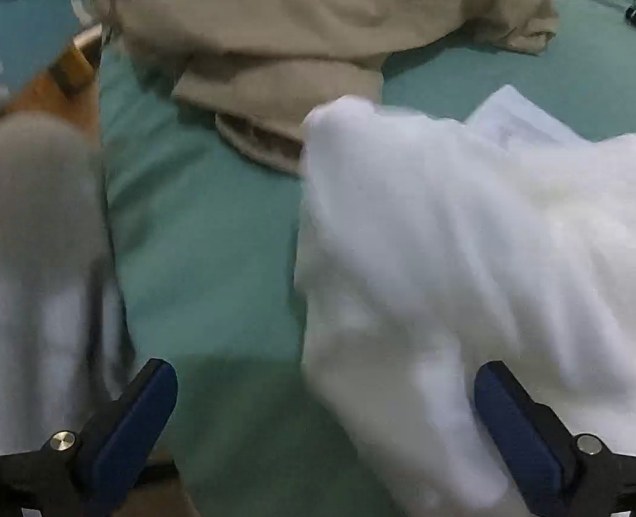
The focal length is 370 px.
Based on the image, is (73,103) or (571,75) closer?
(571,75)

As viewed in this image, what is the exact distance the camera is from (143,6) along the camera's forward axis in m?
0.18

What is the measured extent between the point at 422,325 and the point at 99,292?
0.534 feet

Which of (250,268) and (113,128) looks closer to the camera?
(250,268)

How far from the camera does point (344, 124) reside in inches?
4.82

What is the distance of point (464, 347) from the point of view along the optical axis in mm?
112

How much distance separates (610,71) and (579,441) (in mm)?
339

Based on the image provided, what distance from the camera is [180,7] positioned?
0.17 metres

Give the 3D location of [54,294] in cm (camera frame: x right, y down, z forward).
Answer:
(-13.2, 1.7, 15.3)

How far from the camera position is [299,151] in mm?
190

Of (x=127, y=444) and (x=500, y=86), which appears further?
(x=500, y=86)

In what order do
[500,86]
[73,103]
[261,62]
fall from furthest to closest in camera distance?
1. [73,103]
2. [500,86]
3. [261,62]

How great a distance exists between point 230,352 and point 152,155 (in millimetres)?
133

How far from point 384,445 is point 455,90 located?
21.3cm

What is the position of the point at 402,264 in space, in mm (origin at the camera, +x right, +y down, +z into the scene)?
(27, 2, 117)

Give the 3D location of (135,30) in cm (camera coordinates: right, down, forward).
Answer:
(-12.5, -15.5, 19.8)

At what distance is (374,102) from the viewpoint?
0.658 feet

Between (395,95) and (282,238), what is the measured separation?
12.3cm

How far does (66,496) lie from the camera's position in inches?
1.87

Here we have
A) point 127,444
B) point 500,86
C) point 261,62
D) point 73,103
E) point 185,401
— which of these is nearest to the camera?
point 127,444

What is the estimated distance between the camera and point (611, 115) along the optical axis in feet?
0.66

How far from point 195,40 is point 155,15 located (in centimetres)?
4.2

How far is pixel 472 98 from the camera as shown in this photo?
21.1 cm
